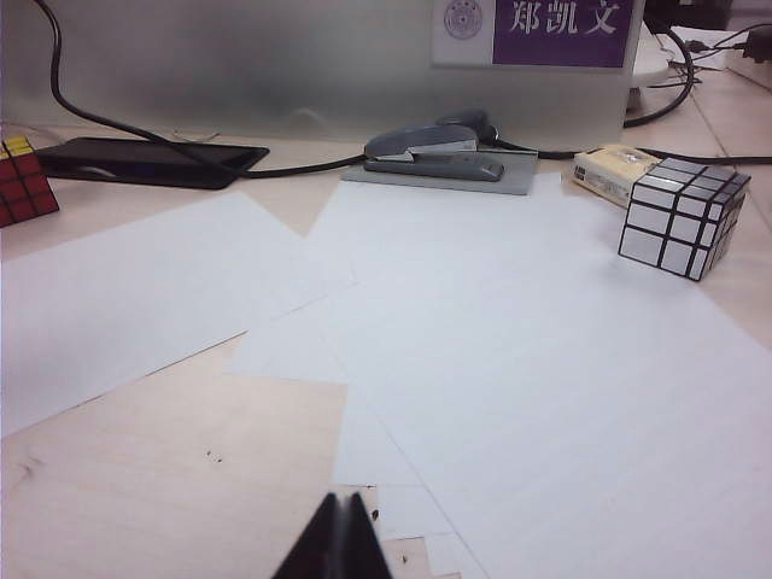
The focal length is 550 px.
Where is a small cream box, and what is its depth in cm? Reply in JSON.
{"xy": [613, 171], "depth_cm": 45.9}
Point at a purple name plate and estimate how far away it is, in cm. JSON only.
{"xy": [561, 24], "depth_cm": 49.9}
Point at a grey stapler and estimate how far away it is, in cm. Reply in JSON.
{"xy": [437, 151], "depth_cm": 51.8}
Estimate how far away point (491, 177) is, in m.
0.51
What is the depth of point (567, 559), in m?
0.22
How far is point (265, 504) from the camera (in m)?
0.25
